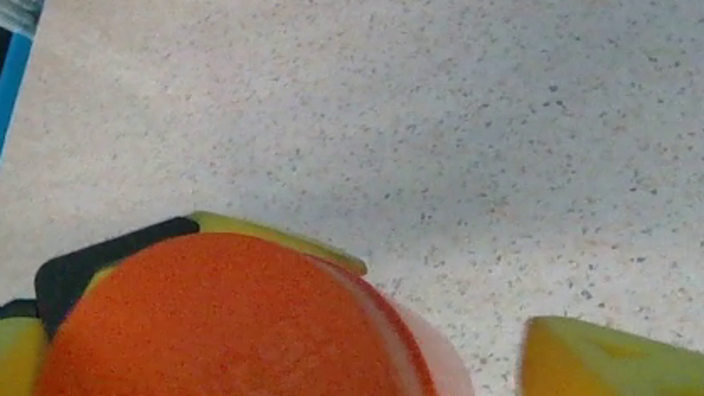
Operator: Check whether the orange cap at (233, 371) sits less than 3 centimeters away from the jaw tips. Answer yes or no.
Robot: Yes.
